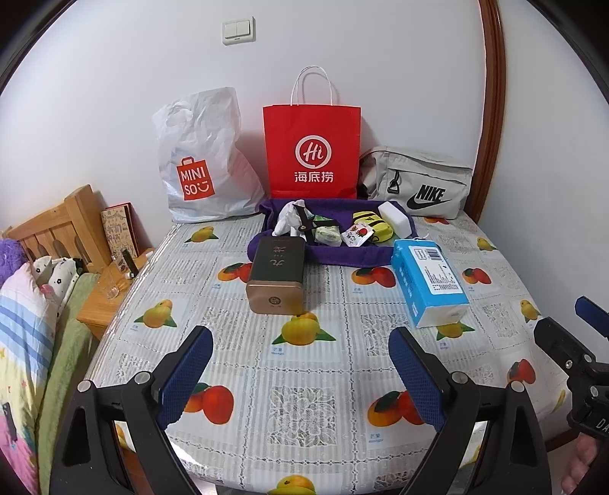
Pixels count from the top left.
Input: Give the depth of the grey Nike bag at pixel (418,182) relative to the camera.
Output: 0.535 metres
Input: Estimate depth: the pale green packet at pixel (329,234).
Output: 0.448 metres
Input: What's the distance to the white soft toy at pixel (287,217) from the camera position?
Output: 0.471 metres
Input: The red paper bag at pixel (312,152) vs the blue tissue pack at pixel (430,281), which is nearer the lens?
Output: the blue tissue pack
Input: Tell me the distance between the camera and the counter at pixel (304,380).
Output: 0.271 metres
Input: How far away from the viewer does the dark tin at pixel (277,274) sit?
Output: 0.330 metres
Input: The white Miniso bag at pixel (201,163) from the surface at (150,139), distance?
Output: 0.338 metres
